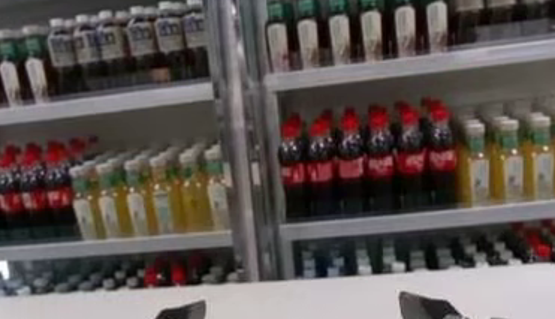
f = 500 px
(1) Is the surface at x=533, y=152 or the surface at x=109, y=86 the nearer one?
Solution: Going with the surface at x=533, y=152.
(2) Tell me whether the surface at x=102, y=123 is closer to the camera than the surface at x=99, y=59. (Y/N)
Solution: N
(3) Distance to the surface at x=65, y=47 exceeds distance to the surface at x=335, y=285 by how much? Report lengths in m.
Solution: My estimate is 0.63 meters.
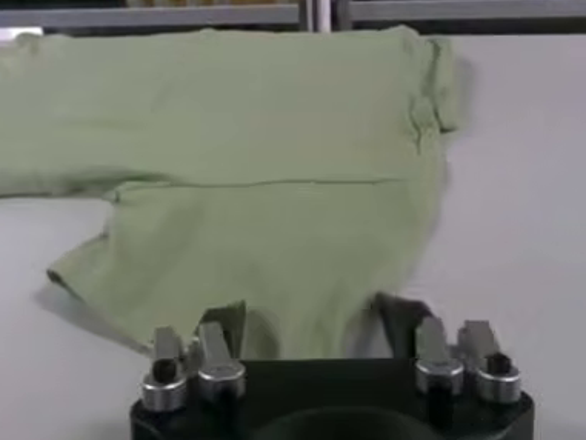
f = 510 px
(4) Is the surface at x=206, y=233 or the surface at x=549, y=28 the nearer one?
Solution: Going with the surface at x=206, y=233.
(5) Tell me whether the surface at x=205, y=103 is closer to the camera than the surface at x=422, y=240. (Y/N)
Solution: N
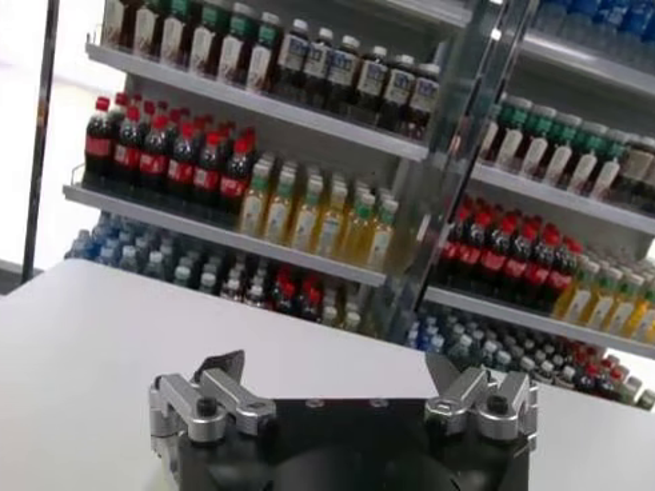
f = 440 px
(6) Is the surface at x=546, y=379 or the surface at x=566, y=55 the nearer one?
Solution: Going with the surface at x=566, y=55.
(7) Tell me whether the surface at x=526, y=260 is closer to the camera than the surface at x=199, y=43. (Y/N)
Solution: N
